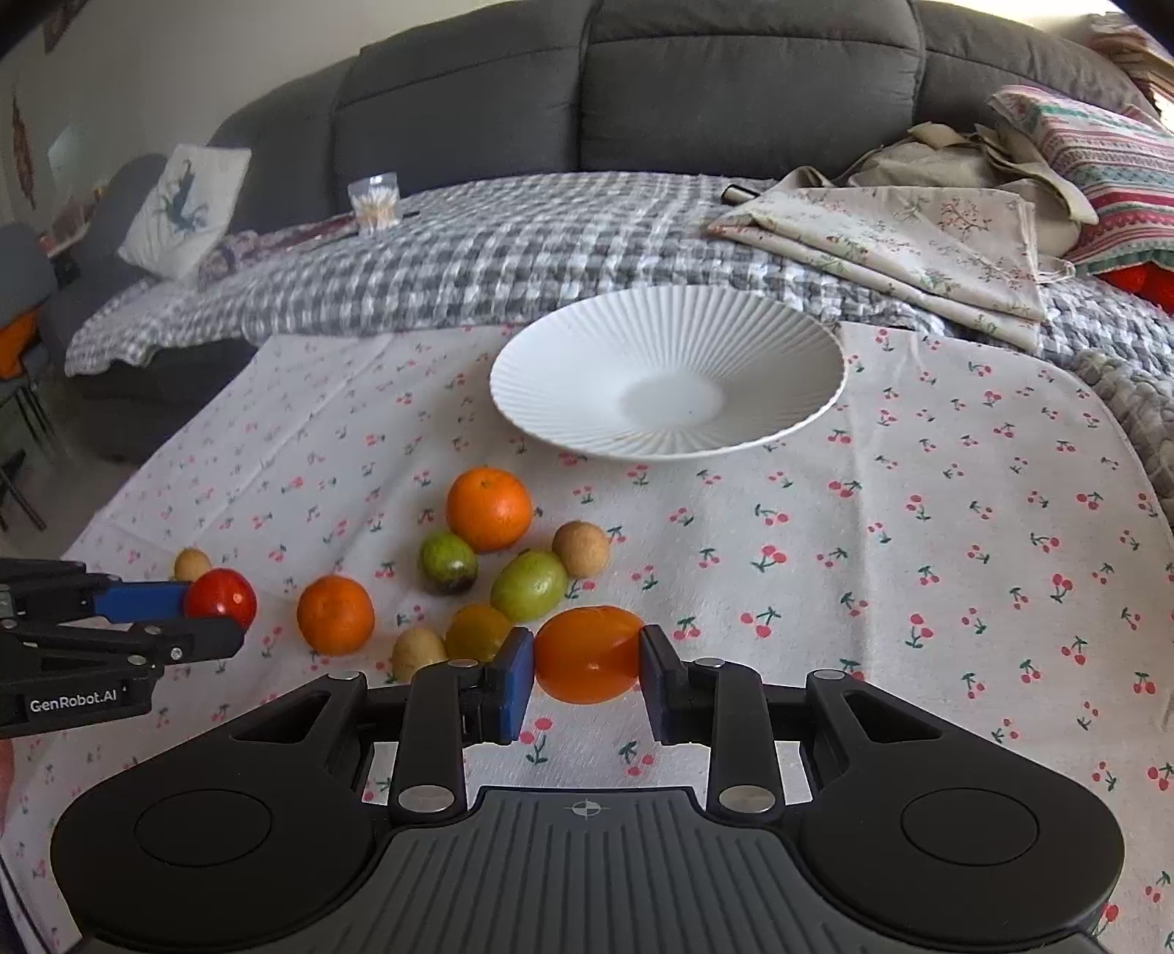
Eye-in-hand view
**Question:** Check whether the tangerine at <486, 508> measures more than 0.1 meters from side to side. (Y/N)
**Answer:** N

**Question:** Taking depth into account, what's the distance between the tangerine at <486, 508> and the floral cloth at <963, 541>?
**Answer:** ~0.242 meters

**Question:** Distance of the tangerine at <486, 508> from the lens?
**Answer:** ~0.261 meters

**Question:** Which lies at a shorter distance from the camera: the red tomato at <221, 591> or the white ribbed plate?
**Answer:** the red tomato

